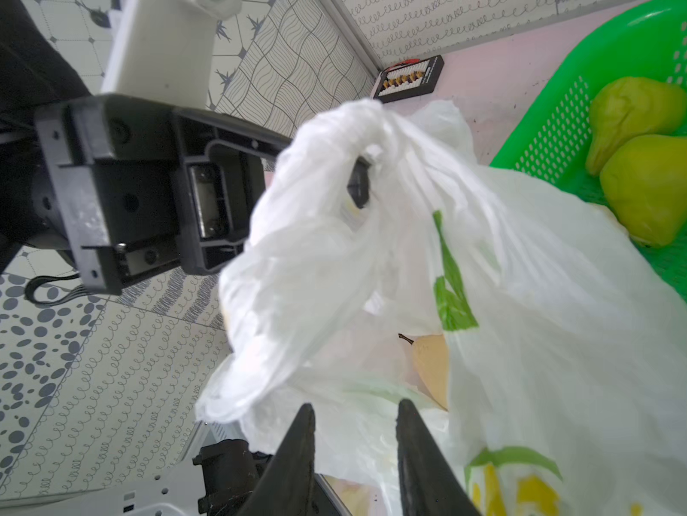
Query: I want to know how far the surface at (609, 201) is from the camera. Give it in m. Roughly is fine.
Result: approximately 0.27 meters
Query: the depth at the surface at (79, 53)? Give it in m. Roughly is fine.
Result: approximately 0.41 meters
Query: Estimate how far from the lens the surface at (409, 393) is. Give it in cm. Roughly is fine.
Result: approximately 13 centimeters
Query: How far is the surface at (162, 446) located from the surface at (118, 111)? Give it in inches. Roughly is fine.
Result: approximately 28 inches
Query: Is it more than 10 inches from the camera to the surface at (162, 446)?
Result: yes
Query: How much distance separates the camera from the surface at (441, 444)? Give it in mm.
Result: approximately 105 millimeters
